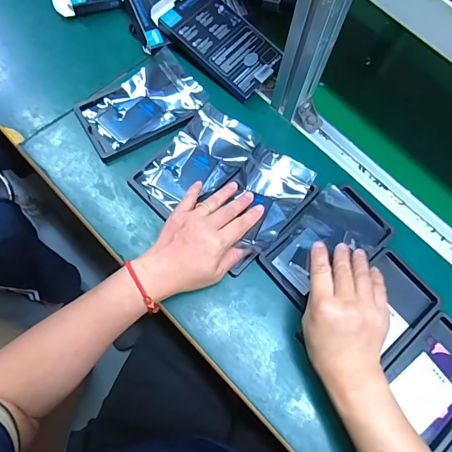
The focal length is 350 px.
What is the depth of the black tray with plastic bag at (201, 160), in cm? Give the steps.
Edge pixels: (152, 209), (240, 122)
Actual size ≈ 16.0 cm
Apparent size = sqrt((240 - 152)^2 + (209 - 122)^2) = 124 px
Distance from the camera = focal length * actual size / apparent size = 350 * 16.0 / 124 = 45.2 cm
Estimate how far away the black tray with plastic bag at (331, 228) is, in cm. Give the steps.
Edge pixels: (366, 204), (281, 290)
Actual size ≈ 15.1 cm
Apparent size = sqrt((366 - 281)^2 + (290 - 204)^2) = 121 px
Distance from the camera = focal length * actual size / apparent size = 350 * 15.1 / 121 = 43.7 cm
